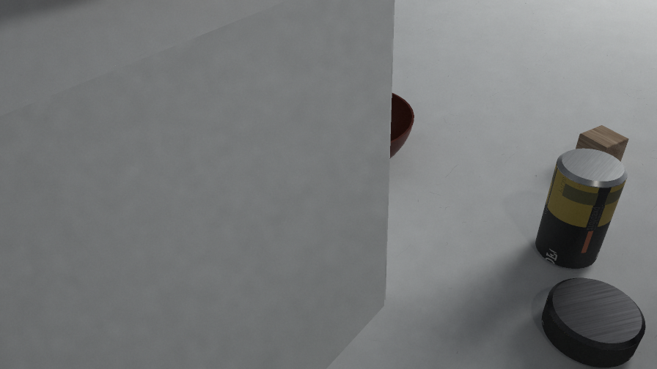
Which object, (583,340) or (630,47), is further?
(630,47)

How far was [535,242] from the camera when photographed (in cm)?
60.1

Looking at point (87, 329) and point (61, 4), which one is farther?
point (61, 4)

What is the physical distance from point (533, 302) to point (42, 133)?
49.1 cm

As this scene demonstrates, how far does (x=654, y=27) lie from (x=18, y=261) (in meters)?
1.272

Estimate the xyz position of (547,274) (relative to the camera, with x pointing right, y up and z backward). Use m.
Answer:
(0.241, -0.100, -0.570)

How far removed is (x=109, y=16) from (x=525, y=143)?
0.654m

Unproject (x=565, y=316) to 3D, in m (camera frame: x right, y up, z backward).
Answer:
(0.221, -0.123, -0.482)

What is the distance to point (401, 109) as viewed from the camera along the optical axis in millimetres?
765

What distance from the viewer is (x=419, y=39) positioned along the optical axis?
1114 mm

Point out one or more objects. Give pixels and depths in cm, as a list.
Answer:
- can (592, 322): 47.6 cm

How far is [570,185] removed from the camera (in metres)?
0.515

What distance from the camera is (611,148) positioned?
690 millimetres

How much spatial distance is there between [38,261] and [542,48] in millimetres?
1044

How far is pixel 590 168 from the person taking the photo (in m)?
0.518

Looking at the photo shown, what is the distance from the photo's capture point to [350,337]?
1.661 ft

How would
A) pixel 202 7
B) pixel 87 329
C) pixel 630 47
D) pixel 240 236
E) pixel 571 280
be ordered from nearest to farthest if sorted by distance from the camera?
pixel 87 329
pixel 202 7
pixel 240 236
pixel 571 280
pixel 630 47

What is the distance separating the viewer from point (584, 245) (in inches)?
21.54
